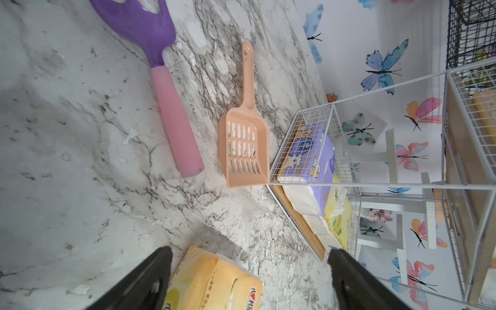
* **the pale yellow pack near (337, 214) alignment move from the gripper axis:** right: 18 centimetres and down: 17 centimetres
